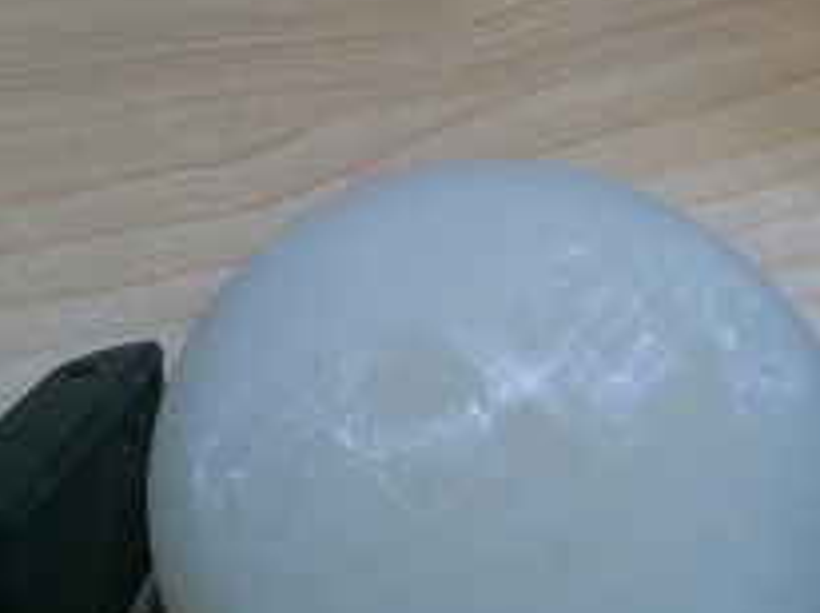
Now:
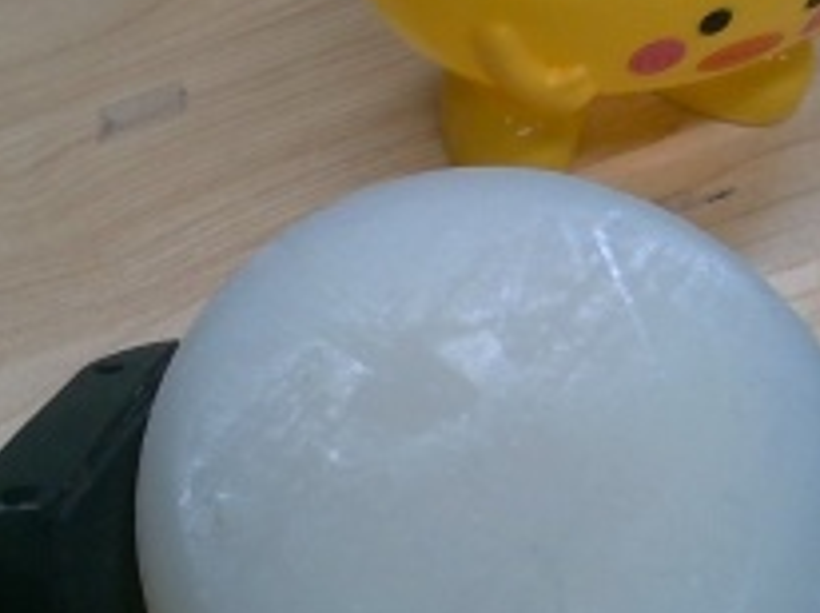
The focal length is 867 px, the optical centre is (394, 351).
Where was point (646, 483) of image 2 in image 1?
moved
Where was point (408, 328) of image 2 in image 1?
moved
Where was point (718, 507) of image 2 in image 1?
moved
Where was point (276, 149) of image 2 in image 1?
out of view
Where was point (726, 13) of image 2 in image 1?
out of view
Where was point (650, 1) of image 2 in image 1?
out of view
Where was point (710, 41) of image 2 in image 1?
out of view
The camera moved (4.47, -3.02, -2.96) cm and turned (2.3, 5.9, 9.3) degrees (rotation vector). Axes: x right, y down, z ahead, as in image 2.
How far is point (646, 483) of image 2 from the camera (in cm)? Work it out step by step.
In image 1: it moved, so can't triangulate
Depth: about 6.9 cm
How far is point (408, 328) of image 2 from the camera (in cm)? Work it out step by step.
In image 1: it moved, so can't triangulate
Depth: about 7.4 cm
